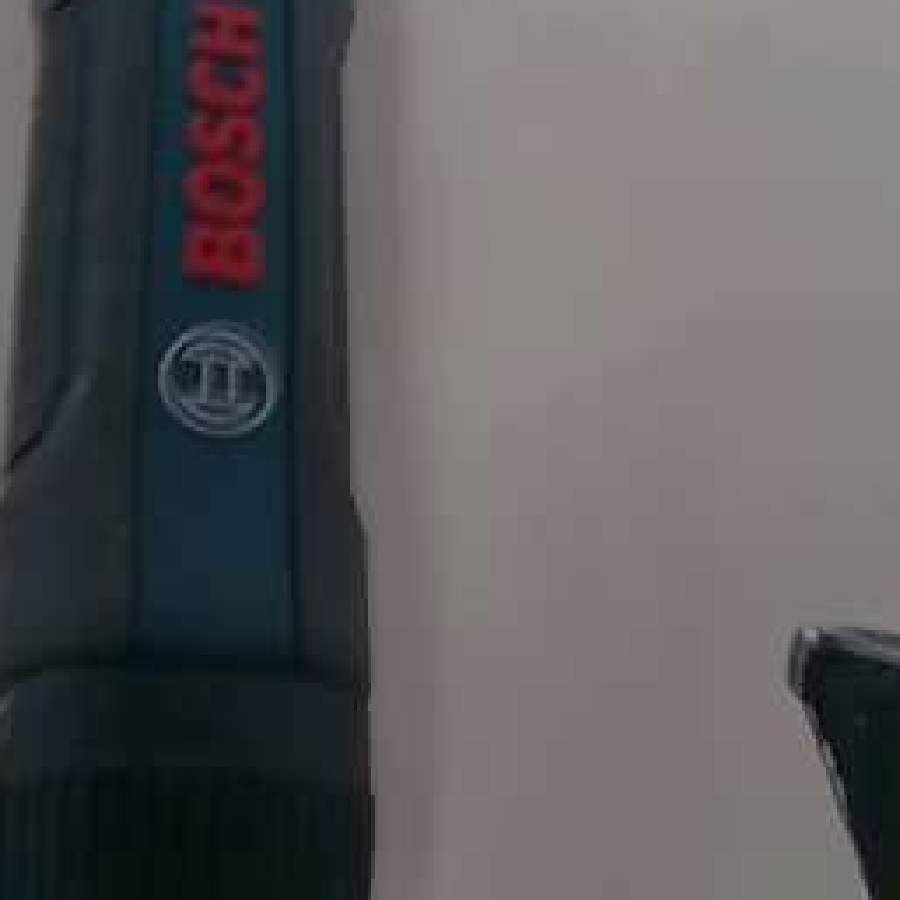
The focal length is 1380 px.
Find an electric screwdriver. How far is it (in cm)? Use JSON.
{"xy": [169, 779], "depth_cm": 11.3}
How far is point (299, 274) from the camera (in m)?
0.137
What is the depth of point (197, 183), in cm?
13.9
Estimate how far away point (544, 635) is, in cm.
14.3
